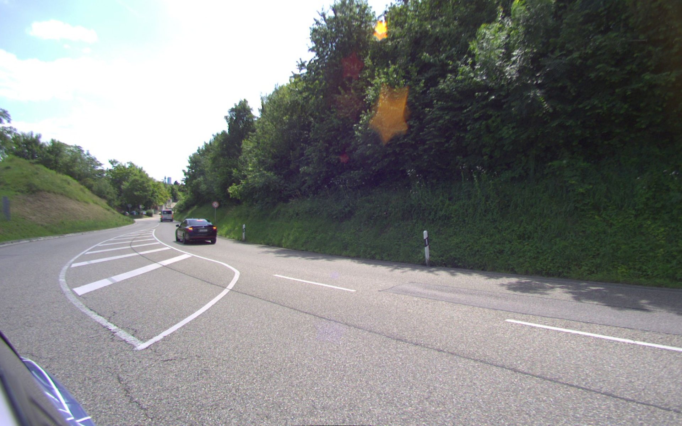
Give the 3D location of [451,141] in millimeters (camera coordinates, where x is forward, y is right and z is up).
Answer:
(13640, 4458, 2638)

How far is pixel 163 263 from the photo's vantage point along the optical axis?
13028mm

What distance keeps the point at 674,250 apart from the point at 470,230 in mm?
4923

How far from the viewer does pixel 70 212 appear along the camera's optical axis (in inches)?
1477

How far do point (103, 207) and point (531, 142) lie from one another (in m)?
64.0

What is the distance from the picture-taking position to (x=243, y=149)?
34.9 m

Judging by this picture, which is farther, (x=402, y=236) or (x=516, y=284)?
(x=402, y=236)

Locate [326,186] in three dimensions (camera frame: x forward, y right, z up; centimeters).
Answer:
(2042, -55, 141)

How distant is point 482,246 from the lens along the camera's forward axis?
35.9 ft

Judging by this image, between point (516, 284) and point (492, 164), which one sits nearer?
point (516, 284)

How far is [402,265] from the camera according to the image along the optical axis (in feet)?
39.3

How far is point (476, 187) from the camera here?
12136mm

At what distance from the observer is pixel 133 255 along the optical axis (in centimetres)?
1569

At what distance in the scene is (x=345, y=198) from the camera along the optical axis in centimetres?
1798

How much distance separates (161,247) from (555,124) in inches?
780

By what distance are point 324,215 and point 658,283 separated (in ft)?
41.8

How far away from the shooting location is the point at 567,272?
29.5ft

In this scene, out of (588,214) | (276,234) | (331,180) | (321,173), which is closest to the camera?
(588,214)

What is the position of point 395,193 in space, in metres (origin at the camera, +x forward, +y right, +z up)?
(16.10, 2.73, 0.82)

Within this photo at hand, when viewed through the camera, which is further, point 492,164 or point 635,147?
point 492,164

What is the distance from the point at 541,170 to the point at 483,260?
3894 mm

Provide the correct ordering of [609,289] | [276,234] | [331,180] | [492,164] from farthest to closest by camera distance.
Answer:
1. [276,234]
2. [331,180]
3. [492,164]
4. [609,289]

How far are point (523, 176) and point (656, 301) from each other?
5989 mm
